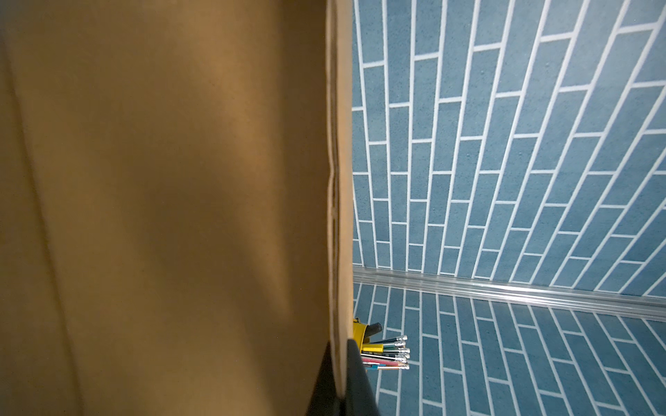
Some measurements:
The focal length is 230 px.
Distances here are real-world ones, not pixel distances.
The spot at pixel [326, 355] from the spot at pixel [373, 347], distance? Roughly is fine. Spell it out.
Fourteen inches.
When you look at this picture and think about how far things are from the camera, which would you say is nearer, the spot at pixel [326, 355] or the spot at pixel [439, 116]?
The spot at pixel [326, 355].
From where the camera is, is the spot at pixel [541, 218] the more distant one compared to the spot at pixel [585, 105]? (Y/N)
Y.
Tell me the distance between the camera and the spot at pixel [373, 347]. Roughly is fine. Spell it out.
Fifteen inches.
is the spot at pixel [409, 194] closer than 10 inches to the camera
(Y/N)
N.
Calculate the distance from the spot at pixel [541, 218] to the spot at pixel [585, 105]. Roughly is fine. Spell it out.
Eight inches.
What is the distance between the spot at pixel [567, 340] and the spot at pixel [439, 116], measured point to point? Roughly is fine. Spell it out.
Twenty-one inches.
